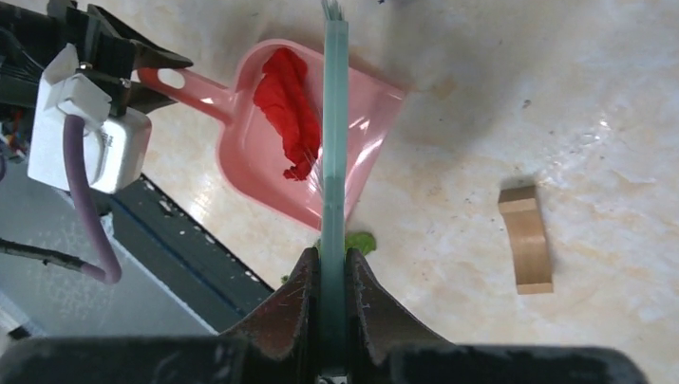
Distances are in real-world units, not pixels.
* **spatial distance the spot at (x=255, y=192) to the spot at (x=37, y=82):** 7.0 inches
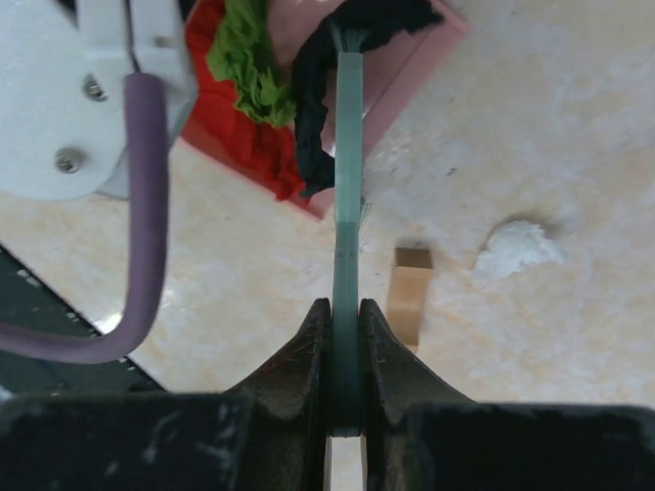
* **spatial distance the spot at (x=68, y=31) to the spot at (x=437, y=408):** 3.8 inches
